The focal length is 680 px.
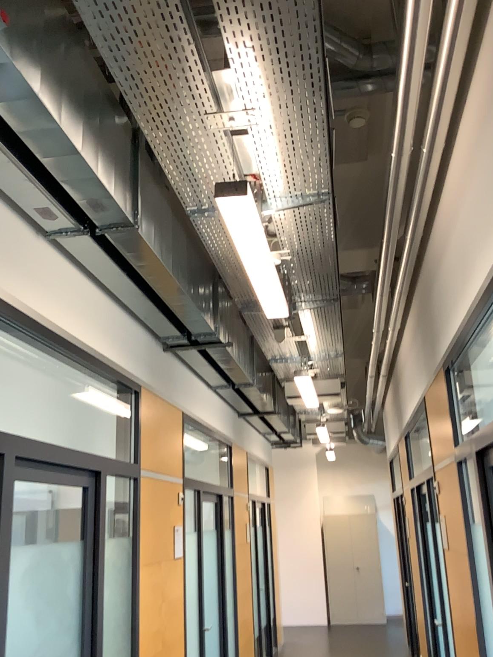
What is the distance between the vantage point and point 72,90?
7.29 ft

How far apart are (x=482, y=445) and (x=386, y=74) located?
1.90m

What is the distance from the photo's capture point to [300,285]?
424 centimetres

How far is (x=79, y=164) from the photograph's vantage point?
7.78ft

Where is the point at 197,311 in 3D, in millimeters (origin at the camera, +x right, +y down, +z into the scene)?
(-350, -124, 4849)

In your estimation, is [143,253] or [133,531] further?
[133,531]

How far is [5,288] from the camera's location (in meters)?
2.56

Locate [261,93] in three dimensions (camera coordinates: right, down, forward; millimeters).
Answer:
(53, -837, 2410)

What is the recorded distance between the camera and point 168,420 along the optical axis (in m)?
4.69

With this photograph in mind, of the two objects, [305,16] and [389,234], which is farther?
[389,234]

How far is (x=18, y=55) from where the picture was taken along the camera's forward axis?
6.03 ft

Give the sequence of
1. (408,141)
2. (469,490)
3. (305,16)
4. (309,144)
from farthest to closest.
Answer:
(469,490) → (408,141) → (309,144) → (305,16)

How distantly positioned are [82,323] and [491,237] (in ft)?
6.20

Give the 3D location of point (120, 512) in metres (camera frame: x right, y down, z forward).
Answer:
(-0.65, 0.95, 3.50)

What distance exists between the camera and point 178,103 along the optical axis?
245 centimetres

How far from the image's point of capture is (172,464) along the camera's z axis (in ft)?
15.0

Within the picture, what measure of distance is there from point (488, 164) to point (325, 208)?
115 centimetres

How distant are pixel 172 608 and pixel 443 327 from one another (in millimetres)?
2466

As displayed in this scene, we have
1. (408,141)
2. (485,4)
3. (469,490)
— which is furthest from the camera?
(469,490)

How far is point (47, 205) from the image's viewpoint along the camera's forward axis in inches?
107

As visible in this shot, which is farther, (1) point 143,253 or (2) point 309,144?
(1) point 143,253

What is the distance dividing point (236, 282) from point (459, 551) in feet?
6.96

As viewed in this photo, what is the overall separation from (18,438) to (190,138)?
1.33 m
